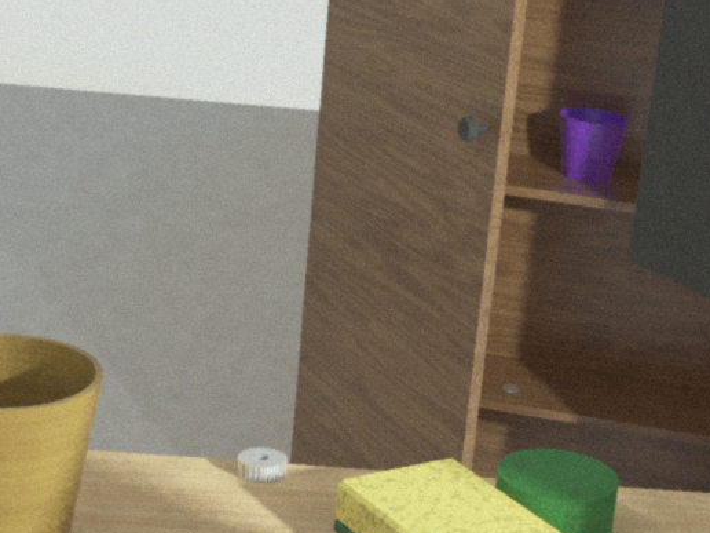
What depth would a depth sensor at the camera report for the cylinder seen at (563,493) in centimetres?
Looks like 78.1 cm.
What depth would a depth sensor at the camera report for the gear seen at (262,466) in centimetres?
Looks like 83.2 cm.
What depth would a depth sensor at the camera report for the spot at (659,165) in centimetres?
Looks like 85.0 cm.
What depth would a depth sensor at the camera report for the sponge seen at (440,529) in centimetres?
Looks like 74.6 cm.
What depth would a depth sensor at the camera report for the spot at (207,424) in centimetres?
Looks like 286.3 cm.
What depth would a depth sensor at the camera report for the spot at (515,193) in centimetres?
Looks like 217.4 cm.
